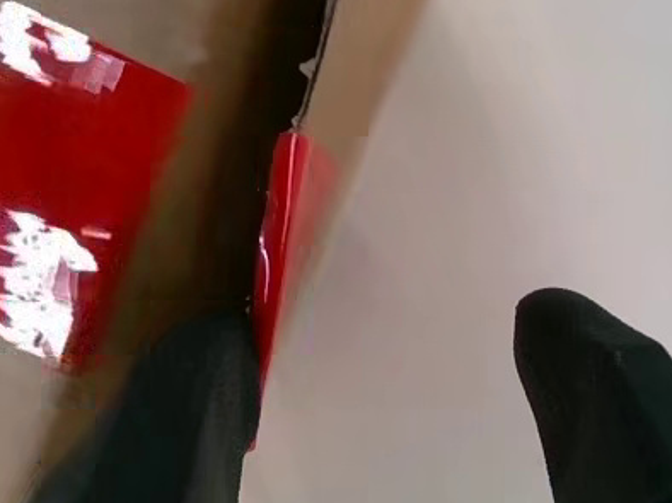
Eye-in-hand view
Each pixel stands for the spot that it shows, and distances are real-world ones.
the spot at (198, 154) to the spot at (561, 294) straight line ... 2 in.
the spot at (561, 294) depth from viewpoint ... 4 in.
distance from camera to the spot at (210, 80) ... 3 in.
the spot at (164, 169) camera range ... 3 in.
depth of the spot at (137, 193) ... 3 in.
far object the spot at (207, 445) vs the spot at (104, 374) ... The spot at (104, 374).
